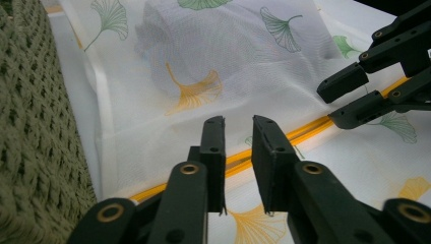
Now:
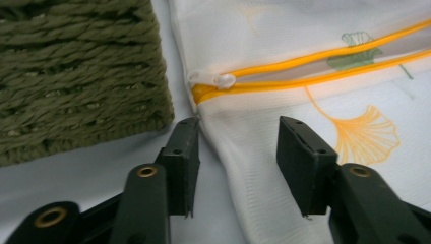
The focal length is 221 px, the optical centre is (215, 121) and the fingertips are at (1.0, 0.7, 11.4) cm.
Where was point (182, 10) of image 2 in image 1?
[109, 132]
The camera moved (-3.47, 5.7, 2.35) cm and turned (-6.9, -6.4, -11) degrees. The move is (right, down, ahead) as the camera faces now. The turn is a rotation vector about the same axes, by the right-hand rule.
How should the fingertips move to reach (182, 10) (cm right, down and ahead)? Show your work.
Same point in image 1: (109, 132)
Lens distortion: small
Without the rotation = (109, 132) rotated by (6.9, 6.4, 11) degrees = (140, 88)
Disparity in y = 88 - 10 = 78 px
Pixels from centre = 88 - 121 = -33 px
Depth = (focal length · move down - pixels from centre · move ahead) / disparity = (221 · 5.7 - (-33) · 2.35) / 78 = (1259.7 - (-77.55)) / 78 = 1337.25 / 78 = 17.1 cm
Right of the camera = (x - centre x) · depth / focal length = (182 - 215) · 17.1 / 221 = -2.6 cm
Down from the camera = (y - centre y) · depth / focal length = (10 - 121) · 17.1 / 221 = -8.6 cm
From the fingertips = (right, down, depth) - fingertips = (-2.6, -8.6, 17.1) - (1.0, 0.7, 11.4) = (-3.6, -9.3, 5.7) cm
Between the fingers? no
